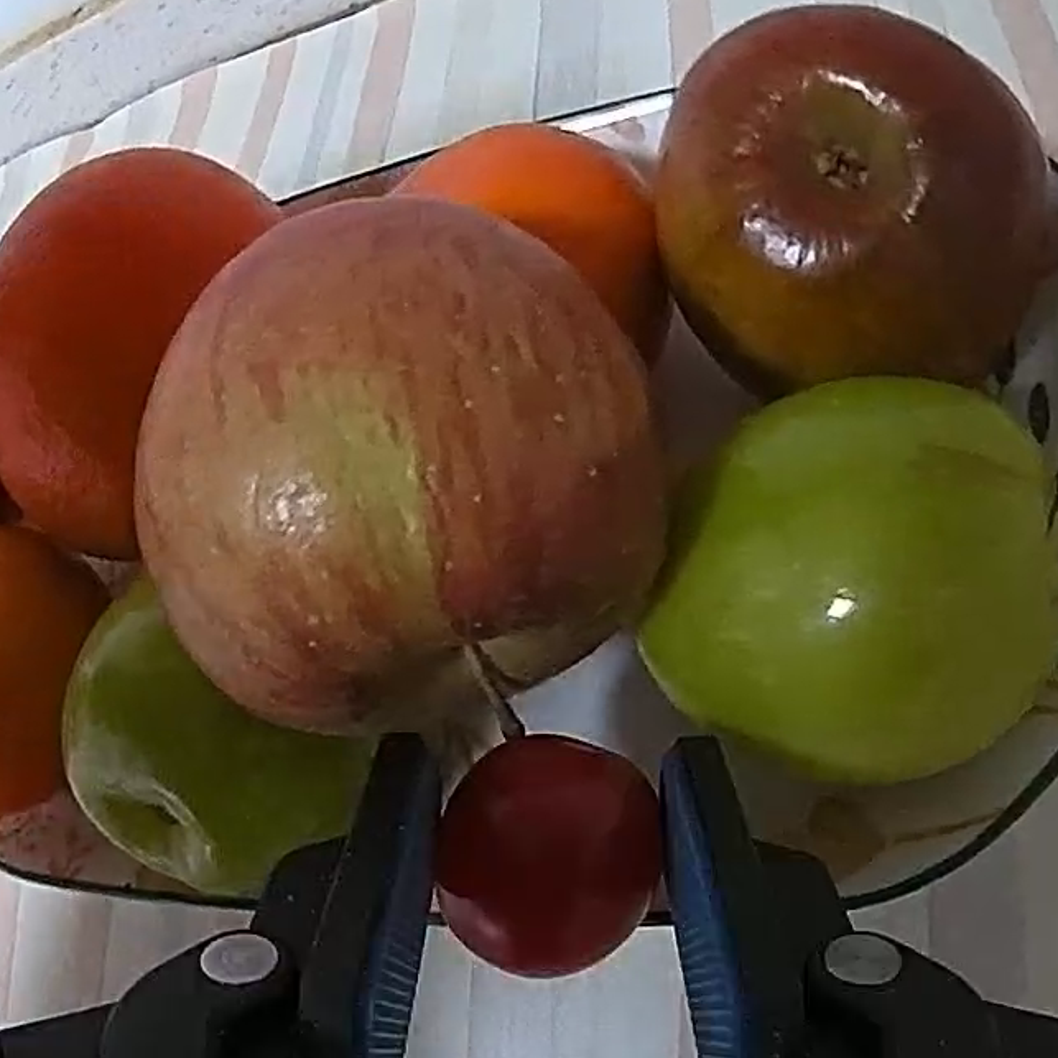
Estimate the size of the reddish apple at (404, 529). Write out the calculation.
Real span ≈ 6.0 cm
Opposite edges: (347, 203), (439, 722)
Span in the image = √((439 − 347)² + (722 − 203)²) = 527 px
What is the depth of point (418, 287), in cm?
10.4
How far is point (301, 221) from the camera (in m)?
0.115
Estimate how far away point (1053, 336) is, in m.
0.154
